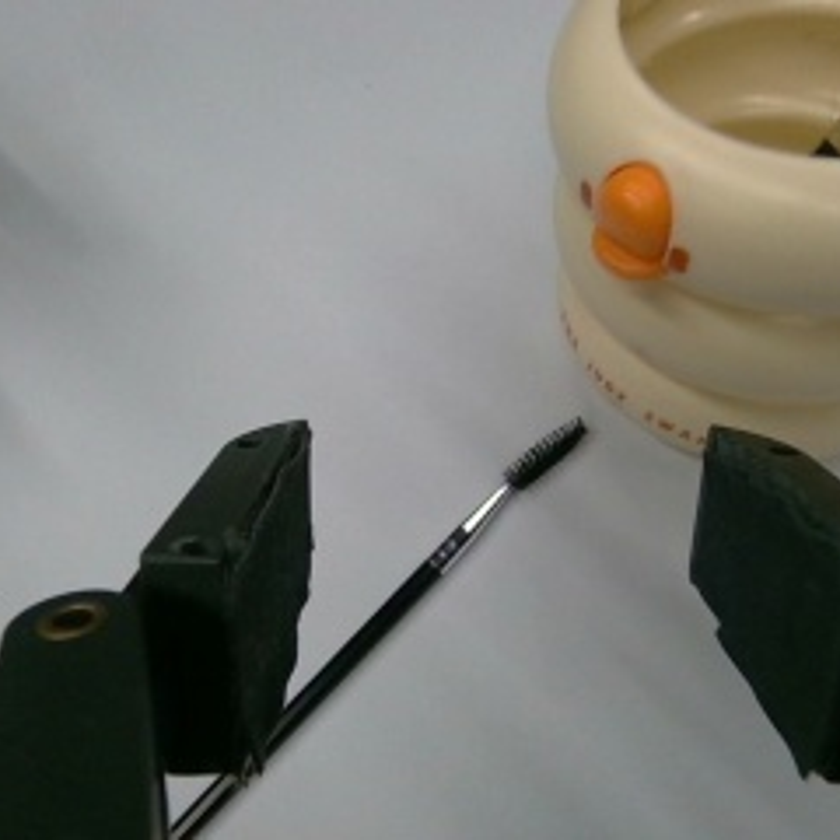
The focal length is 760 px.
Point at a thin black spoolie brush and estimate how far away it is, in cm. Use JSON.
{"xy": [425, 579], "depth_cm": 20.0}
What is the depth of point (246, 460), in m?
0.089
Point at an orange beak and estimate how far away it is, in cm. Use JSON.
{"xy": [631, 215], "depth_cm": 13.0}
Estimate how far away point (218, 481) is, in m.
0.085
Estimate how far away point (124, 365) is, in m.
0.254
